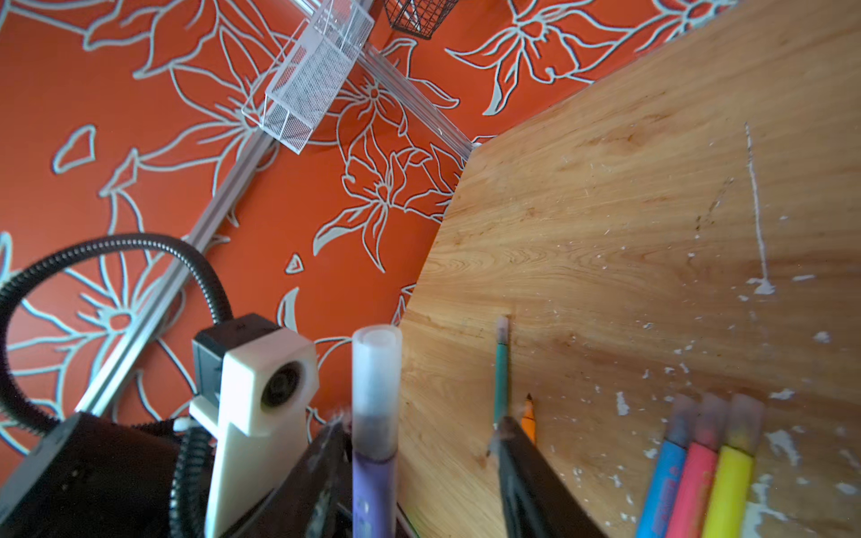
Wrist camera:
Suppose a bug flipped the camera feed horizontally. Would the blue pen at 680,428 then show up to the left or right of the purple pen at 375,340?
left
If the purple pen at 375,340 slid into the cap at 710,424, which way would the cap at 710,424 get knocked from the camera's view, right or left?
right
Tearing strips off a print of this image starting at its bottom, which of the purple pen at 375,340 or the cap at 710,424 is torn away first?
the cap
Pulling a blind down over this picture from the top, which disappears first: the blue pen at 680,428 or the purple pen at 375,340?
the purple pen
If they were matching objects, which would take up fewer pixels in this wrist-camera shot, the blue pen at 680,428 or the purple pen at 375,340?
the blue pen
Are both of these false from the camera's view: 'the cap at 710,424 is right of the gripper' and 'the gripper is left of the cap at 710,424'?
no
